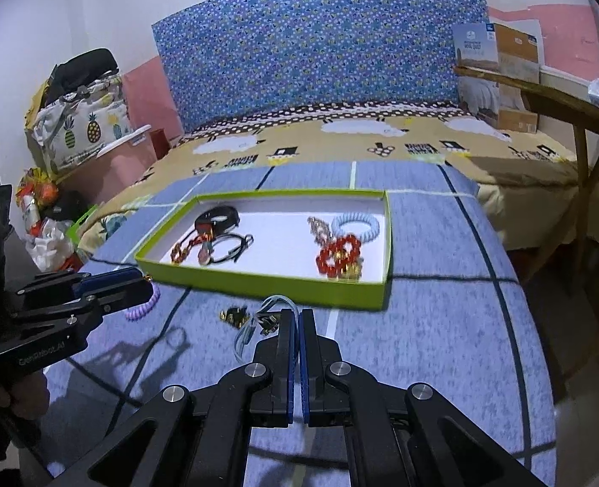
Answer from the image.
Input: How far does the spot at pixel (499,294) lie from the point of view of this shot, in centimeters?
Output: 19 cm
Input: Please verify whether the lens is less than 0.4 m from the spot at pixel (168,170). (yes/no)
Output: No
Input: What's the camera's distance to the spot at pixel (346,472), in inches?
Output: 4 in
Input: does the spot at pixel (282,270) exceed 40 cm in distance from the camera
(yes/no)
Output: No
